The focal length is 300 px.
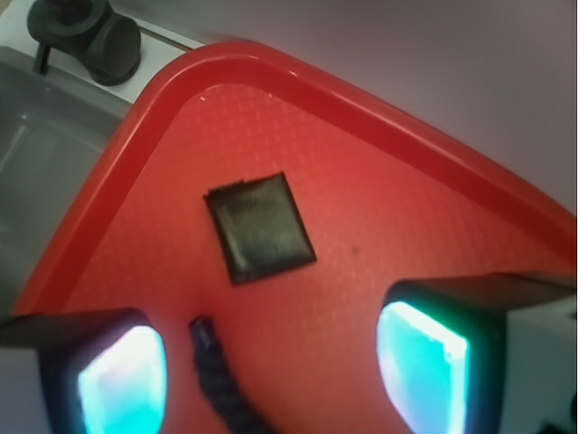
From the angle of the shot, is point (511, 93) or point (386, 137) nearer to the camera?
point (511, 93)

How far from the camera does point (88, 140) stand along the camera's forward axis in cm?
19.1

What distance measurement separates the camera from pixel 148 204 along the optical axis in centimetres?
16.6

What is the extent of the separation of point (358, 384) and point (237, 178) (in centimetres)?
12.7

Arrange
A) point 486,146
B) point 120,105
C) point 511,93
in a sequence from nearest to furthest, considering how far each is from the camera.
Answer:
point 511,93 < point 486,146 < point 120,105

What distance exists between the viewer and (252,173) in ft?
0.555

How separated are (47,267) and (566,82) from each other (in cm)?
25.3

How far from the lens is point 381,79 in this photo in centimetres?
15.4

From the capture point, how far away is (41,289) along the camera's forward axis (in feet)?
0.470

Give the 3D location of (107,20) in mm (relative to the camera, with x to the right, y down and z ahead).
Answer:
(-92, -111, 154)

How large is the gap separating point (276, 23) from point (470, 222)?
15.4 centimetres

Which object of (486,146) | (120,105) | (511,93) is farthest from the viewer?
(120,105)

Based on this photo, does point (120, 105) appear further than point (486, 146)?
Yes

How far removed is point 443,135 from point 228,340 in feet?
0.531

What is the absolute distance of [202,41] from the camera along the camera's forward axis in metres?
0.186

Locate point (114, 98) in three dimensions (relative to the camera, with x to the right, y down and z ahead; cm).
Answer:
(-10.1, -7.8, 18.2)

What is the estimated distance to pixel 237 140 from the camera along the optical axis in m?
0.172

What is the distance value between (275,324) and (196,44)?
0.179 m

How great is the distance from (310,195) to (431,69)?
8.5 cm

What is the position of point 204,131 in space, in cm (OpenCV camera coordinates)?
(-4.1, -5.2, 17.3)

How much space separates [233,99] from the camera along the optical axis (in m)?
0.175

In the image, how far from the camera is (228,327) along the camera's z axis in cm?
15.5
